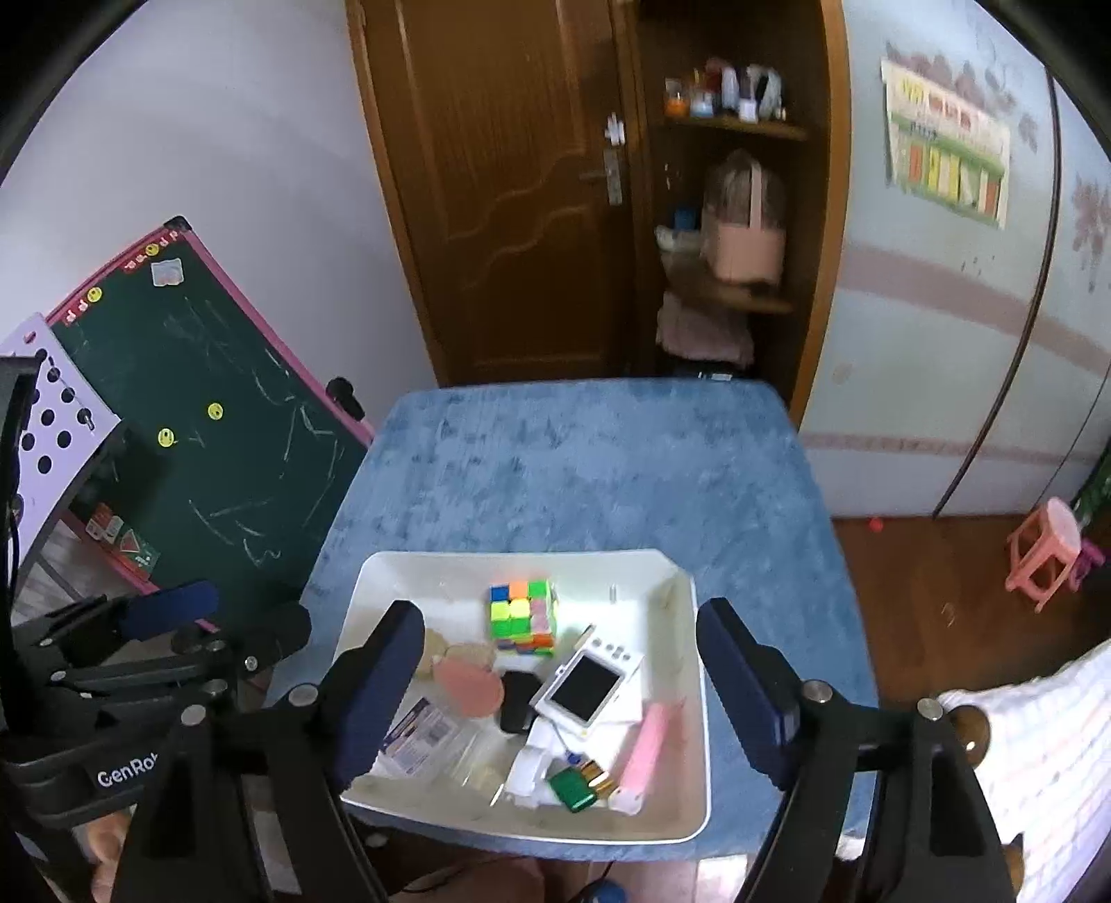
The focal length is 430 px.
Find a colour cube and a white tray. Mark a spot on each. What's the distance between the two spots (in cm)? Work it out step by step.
Colour cube: pixel (522, 609), depth: about 37.3 cm
White tray: pixel (650, 615), depth: about 41.1 cm
Gap in the image plane: about 12.5 cm
Depth gap = 41.1 - 37.3 = 3.8 cm
Straight-line distance = sqrt(gap in the image plane^2 + depth gap^2) = sqrt(12.5^2 + 3.8^2) = 13.1 cm
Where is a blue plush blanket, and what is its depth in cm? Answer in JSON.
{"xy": [696, 471], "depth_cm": 53.4}
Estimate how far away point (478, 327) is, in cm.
156.3
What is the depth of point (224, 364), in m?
0.525
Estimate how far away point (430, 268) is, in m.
1.380
